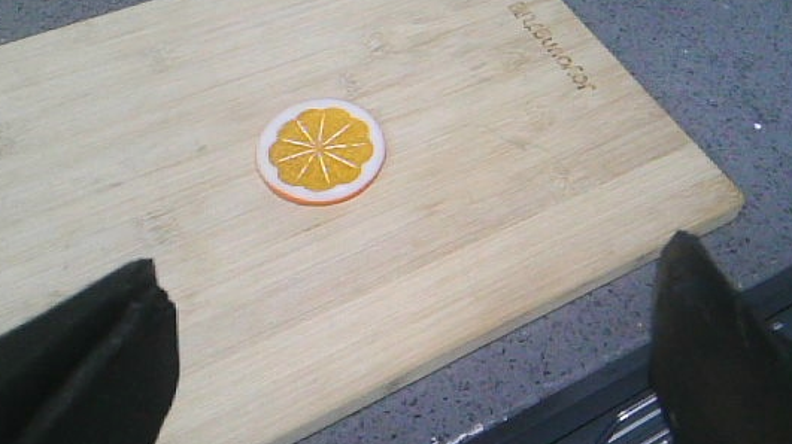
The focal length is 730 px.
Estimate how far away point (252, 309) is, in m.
0.286
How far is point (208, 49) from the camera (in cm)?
36.8
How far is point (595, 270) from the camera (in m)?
0.302
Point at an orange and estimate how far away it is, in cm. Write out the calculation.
Position in the image: (319, 154)
Edge pixels: (257, 151), (384, 151)
Span in the image = 384 - 257 = 127 px
Physical span: about 5.7 cm
Distance = focal length * physical span / span in the image = 730 * 5.7 / 127 = 32.8 cm
